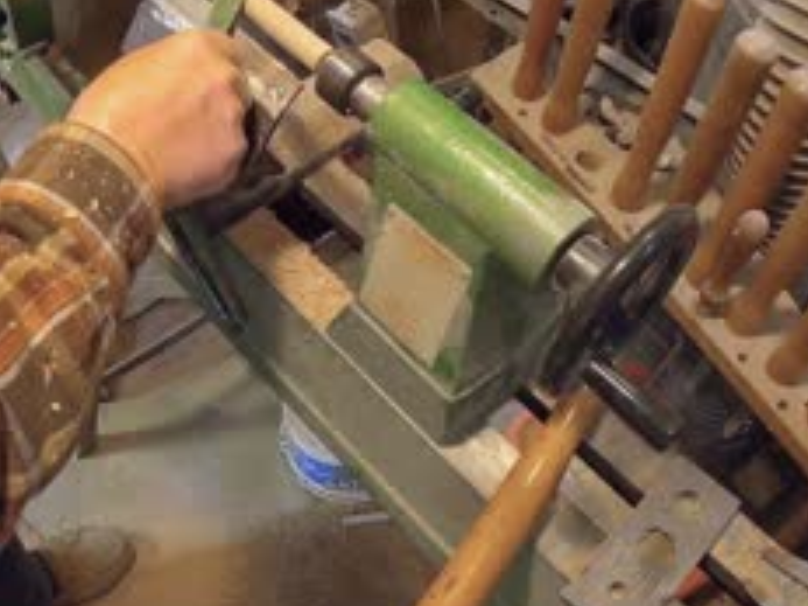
Measured point to point, the black handwheel at pixel 620,295 and the wooden handle tool at pixel 669,92 are 318 mm apart.
The longest measurement of the black handwheel at pixel 620,295 is around 156 mm.
Comparing the black handwheel at pixel 620,295 and the wooden handle tool at pixel 669,92, the smaller distance from the camera belongs to the black handwheel.
